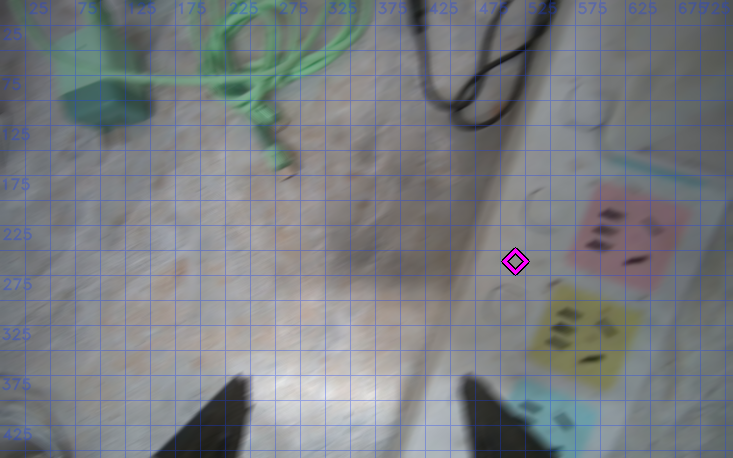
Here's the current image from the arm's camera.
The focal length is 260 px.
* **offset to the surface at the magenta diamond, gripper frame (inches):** 3 right; 1 up; 1 forward
